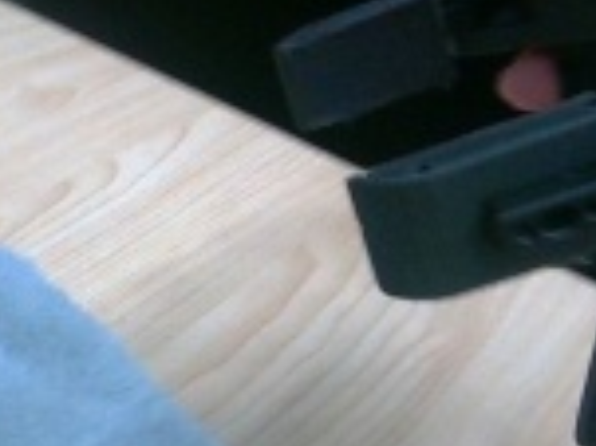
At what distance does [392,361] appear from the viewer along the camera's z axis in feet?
1.11

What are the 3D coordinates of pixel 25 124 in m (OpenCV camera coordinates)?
(-0.134, -0.049, 0.410)

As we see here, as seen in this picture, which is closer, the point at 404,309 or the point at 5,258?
the point at 5,258

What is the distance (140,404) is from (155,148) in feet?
0.81

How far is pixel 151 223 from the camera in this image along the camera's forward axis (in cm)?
36.9

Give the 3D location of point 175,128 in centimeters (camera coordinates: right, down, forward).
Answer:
(-6.5, -5.0, 45.3)

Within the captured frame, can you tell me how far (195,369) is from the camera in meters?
0.30

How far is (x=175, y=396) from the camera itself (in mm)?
286

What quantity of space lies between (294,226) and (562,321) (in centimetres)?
12.0

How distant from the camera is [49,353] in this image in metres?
0.20

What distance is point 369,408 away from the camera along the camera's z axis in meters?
0.31

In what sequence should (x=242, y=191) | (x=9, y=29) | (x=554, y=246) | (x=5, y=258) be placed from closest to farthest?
(x=554, y=246) < (x=5, y=258) < (x=242, y=191) < (x=9, y=29)

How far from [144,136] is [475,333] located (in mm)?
183

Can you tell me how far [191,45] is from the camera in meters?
1.02

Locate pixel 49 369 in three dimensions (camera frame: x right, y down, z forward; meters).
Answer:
(-0.058, 0.035, 0.195)

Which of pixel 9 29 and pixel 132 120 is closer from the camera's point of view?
pixel 132 120

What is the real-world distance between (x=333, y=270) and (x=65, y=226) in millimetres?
117

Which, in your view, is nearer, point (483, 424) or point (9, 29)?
point (483, 424)

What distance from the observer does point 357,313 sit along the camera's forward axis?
0.36m

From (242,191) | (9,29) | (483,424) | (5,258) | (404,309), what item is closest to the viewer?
(5,258)

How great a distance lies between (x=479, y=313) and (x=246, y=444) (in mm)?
145

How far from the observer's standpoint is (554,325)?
0.40 m

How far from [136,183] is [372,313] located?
0.395 feet
